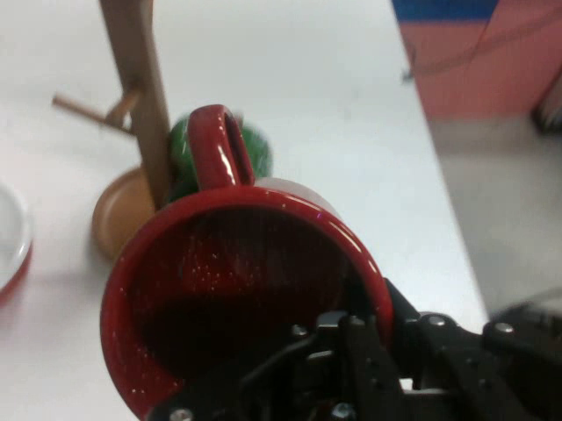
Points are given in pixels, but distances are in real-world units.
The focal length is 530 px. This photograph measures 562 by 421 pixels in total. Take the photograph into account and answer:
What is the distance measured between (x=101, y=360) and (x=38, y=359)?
5.1 cm

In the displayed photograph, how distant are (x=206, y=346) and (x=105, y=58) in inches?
21.08

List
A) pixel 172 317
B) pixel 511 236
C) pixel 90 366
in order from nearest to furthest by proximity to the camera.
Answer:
pixel 172 317 < pixel 90 366 < pixel 511 236

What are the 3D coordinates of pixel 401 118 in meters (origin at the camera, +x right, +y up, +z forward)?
(0.141, 0.107, 0.626)

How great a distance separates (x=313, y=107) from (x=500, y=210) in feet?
2.913

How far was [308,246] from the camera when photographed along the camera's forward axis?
20.2 centimetres

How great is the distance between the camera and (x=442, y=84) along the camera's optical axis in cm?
131.1

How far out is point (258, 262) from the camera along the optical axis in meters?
0.209

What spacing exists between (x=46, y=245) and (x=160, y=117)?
8.39 inches

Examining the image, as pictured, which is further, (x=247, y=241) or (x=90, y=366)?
(x=90, y=366)

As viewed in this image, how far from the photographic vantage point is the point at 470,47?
1206 millimetres

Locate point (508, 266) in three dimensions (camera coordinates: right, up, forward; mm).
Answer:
(535, -133, 1261)

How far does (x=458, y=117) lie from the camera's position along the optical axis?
1.433m

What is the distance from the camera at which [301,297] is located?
0.210 m

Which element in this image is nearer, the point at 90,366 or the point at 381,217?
the point at 90,366

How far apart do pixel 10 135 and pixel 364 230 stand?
0.389 meters

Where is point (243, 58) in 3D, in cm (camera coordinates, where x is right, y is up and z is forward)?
(-4.8, 19.1, 66.8)

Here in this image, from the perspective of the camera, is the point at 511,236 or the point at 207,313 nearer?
the point at 207,313

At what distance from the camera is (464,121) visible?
1.465 meters

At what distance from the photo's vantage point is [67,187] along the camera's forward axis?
541mm

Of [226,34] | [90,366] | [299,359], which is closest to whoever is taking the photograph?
[299,359]

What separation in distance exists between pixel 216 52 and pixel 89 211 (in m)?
0.270

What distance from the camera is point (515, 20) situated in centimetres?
115.3
